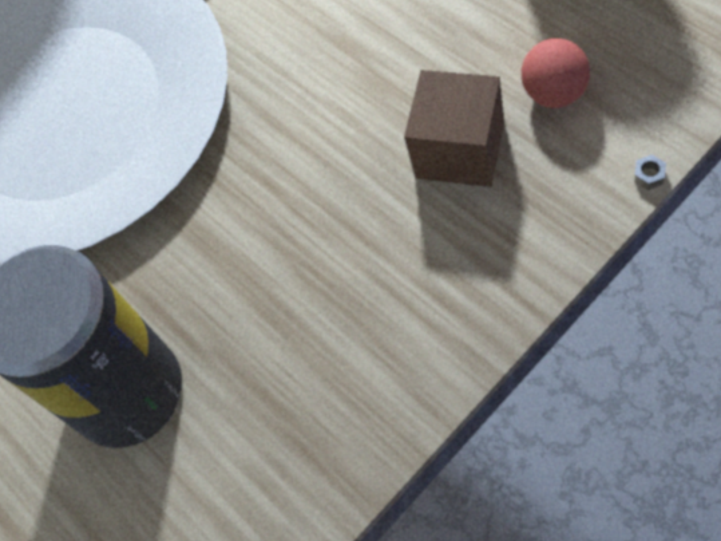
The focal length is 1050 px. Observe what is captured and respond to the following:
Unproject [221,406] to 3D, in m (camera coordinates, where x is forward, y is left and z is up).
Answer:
(0.580, 0.076, -0.074)

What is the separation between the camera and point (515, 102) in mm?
631

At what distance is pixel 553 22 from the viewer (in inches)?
25.65

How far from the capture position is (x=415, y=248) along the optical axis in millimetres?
601

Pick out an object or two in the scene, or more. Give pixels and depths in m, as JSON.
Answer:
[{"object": "cube", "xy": [455, 127], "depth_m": 0.576}, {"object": "can", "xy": [75, 346], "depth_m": 0.475}]

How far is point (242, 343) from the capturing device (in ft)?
1.950

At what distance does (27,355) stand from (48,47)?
1.021 feet

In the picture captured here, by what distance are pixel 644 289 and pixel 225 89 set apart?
872mm

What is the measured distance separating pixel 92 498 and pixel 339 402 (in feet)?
0.464

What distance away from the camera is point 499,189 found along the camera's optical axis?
0.607 metres

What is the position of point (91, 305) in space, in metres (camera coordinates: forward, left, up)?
(0.481, 0.122, -0.016)

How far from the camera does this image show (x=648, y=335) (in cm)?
137.3

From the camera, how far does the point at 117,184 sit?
0.647 meters

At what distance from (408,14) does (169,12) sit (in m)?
0.160

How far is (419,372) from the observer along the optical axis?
1.863 ft
